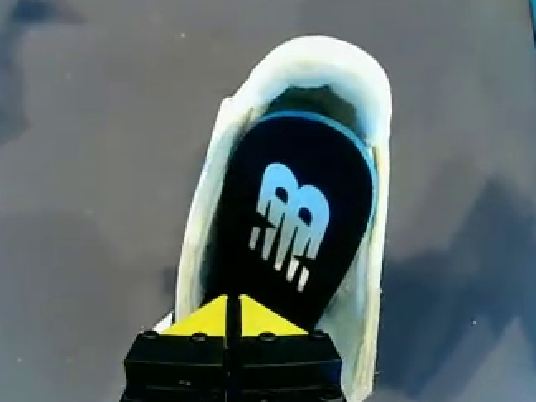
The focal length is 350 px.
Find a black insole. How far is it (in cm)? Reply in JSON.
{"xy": [295, 209], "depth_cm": 12.3}
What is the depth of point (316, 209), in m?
0.119
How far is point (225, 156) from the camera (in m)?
0.124
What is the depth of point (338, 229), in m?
0.118
